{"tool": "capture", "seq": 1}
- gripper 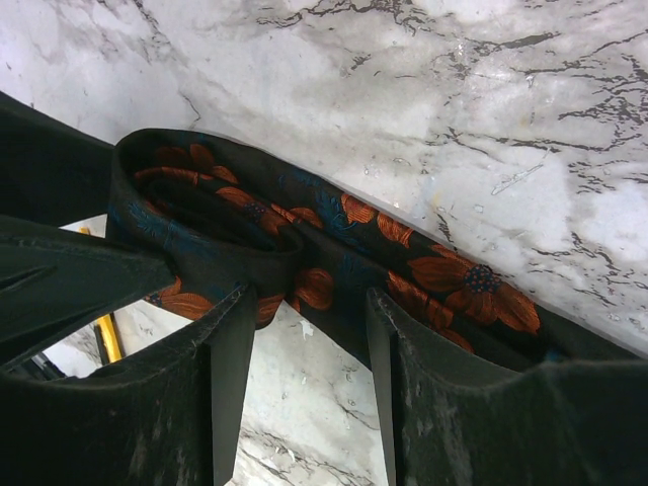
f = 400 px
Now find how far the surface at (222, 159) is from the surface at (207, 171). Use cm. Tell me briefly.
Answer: I'd say 1.0 cm.
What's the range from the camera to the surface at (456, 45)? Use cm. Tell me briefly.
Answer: Looks like 11.8 cm.
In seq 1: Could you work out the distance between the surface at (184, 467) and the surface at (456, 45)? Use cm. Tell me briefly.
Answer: roughly 13.0 cm
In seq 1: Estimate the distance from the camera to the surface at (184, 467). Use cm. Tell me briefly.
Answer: 7.6 cm or so.
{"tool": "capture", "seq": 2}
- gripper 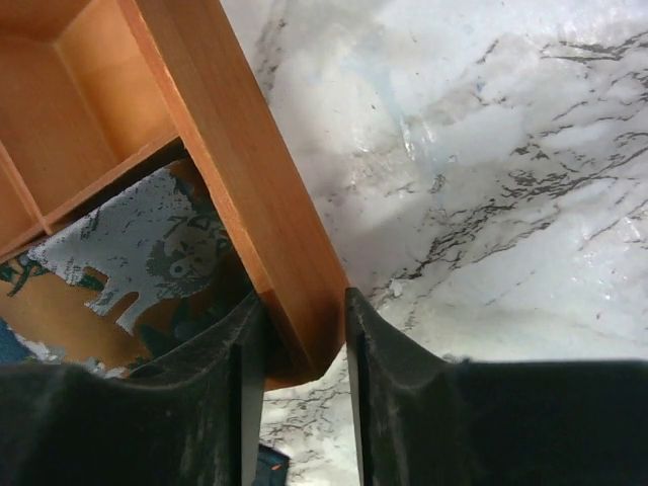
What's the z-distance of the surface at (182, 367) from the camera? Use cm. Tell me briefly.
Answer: Roughly 7.8 cm.
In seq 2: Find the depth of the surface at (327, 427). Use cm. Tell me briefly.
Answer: About 19.6 cm from the camera.
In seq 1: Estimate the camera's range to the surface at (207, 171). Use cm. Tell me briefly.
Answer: Depth: 17.3 cm.
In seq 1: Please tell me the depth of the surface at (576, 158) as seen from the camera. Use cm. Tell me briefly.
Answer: I'd estimate 10.9 cm.
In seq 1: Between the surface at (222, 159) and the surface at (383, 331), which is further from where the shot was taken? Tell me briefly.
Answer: The surface at (222, 159), it's more distant.
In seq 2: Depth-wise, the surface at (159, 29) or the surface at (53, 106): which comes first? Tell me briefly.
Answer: The surface at (159, 29) is in front.
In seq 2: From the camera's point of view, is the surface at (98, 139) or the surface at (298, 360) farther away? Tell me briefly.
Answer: the surface at (98, 139)
